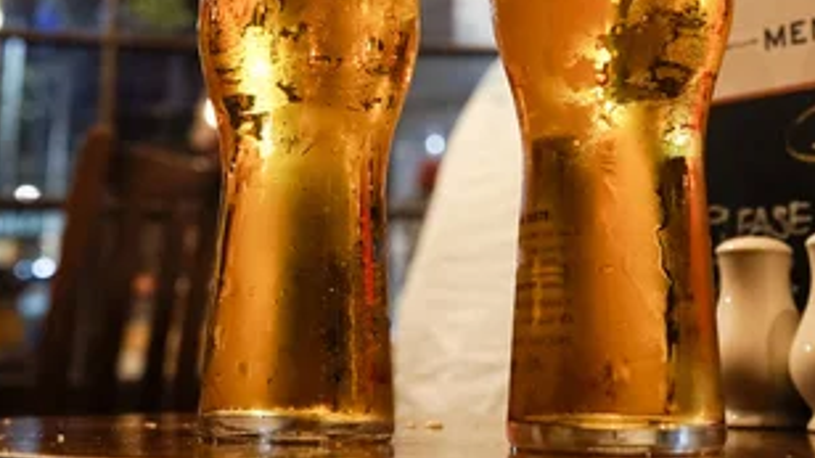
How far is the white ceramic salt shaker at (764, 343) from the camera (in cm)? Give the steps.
Endpoints: (754, 236), (763, 428)
Real size ≈ 11.5 cm
Size in the image = √((763 − 754)² + (428 − 236)²) = 192 px
Focal length ≈ 1330 px
Depth = focal length × real size / size in the image = 1330 × 11.5 / 192 = 79.7 cm
